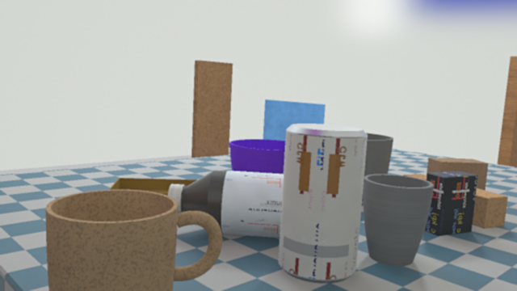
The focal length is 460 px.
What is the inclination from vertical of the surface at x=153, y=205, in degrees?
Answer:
0
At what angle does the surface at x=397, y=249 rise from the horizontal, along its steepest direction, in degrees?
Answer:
77
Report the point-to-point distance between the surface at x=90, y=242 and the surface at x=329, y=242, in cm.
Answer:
17.9
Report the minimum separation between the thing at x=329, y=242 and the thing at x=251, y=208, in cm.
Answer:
1.4
